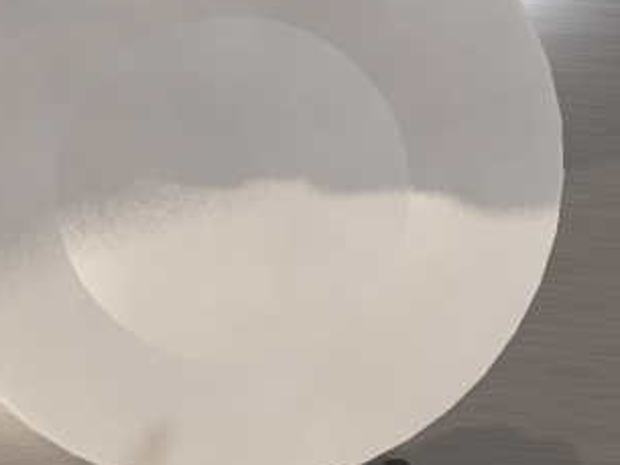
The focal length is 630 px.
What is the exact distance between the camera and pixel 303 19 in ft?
0.726

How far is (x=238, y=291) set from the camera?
0.808 ft

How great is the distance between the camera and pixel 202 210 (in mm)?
235

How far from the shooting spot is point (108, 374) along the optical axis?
0.241 m

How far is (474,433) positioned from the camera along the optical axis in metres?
0.286

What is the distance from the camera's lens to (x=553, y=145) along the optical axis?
232 mm

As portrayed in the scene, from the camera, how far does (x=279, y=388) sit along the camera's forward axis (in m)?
0.256

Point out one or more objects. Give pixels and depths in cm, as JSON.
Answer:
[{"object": "plate", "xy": [230, 163], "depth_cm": 23.2}]
